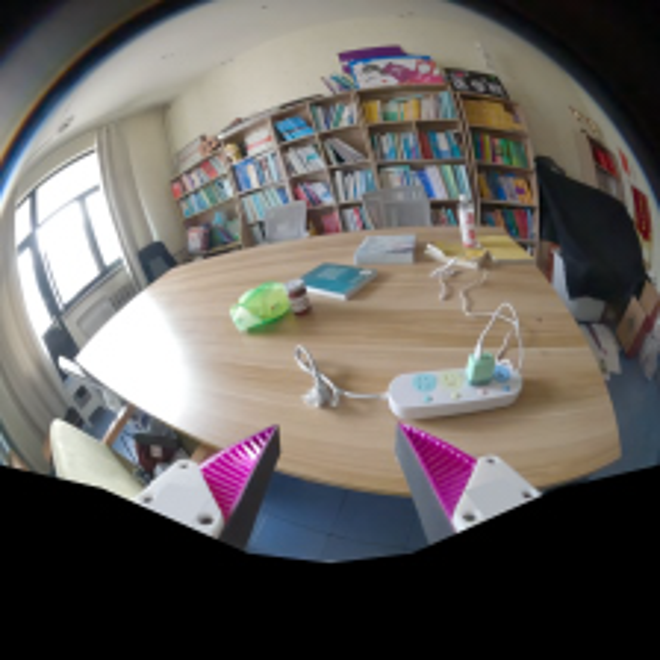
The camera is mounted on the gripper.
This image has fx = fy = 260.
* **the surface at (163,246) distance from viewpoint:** 93.2 inches
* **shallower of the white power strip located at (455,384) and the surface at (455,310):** The white power strip located at (455,384)
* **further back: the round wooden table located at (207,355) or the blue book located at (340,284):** The blue book
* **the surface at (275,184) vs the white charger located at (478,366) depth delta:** 71.8 inches
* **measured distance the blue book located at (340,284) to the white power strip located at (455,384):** 19.3 inches
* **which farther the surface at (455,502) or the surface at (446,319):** The surface at (446,319)
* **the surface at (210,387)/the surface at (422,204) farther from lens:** The surface at (422,204)
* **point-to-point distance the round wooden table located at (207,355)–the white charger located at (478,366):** 25.5 inches
